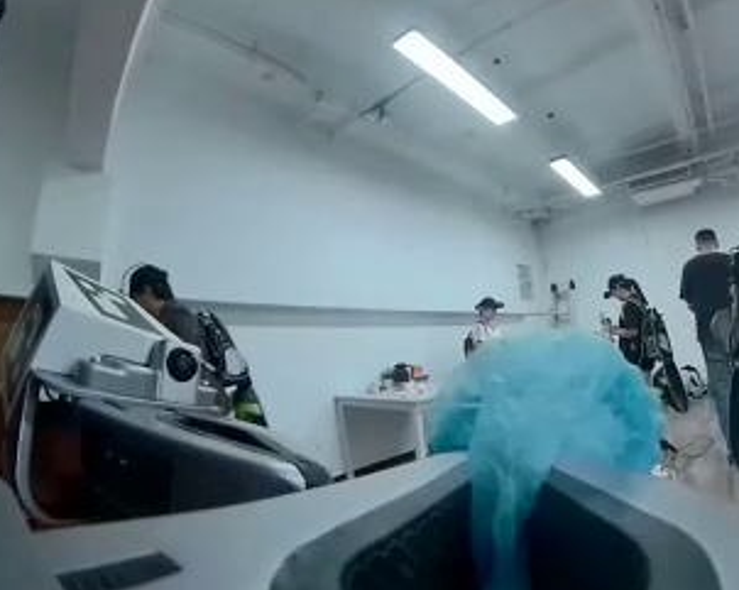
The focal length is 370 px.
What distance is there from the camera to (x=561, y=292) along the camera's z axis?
538.6 centimetres

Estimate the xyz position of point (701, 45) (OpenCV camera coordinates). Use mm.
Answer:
(2914, -2413, 2031)

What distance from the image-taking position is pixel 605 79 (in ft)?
8.810

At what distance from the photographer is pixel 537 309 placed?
5.392 m

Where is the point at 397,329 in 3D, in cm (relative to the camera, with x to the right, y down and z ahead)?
(27.0, 34.2, 370.8)

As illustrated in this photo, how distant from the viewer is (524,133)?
361.0 cm

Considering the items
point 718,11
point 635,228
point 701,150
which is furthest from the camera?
point 635,228

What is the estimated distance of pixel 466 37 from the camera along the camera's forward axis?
8.172 feet

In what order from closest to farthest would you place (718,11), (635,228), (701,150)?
(718,11), (701,150), (635,228)

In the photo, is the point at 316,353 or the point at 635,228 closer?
the point at 316,353

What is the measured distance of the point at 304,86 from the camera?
271.1 cm

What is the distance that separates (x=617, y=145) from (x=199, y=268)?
15.595 ft

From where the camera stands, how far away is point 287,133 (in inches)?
124.21

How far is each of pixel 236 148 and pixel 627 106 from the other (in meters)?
3.896

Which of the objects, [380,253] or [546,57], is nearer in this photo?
[546,57]

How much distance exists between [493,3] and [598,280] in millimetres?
4331

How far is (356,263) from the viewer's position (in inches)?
136.76

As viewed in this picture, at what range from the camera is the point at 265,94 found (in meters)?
3.018

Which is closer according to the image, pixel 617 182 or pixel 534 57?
pixel 534 57

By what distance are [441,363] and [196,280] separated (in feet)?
8.413

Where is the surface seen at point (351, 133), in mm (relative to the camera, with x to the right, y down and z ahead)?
(-240, -1577, 3541)

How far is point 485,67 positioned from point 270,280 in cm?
255.1

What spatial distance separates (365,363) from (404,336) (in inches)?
21.38
